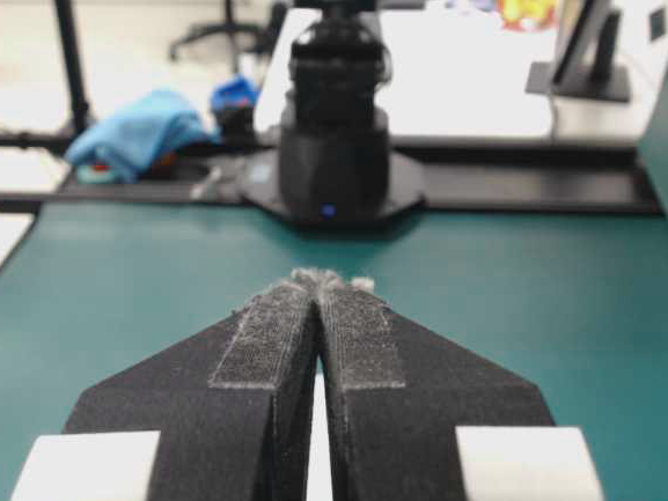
Of pixel <497, 318> and pixel <475, 185>, the camera is farther from pixel <475, 185>.
The z-distance from the camera to pixel <624, 462> is 20 inches.
The nearer to the camera, of pixel <56, 285> and pixel <244, 116>, is pixel <56, 285>.
Pixel <208, 145> is at a depth of 38 inches.
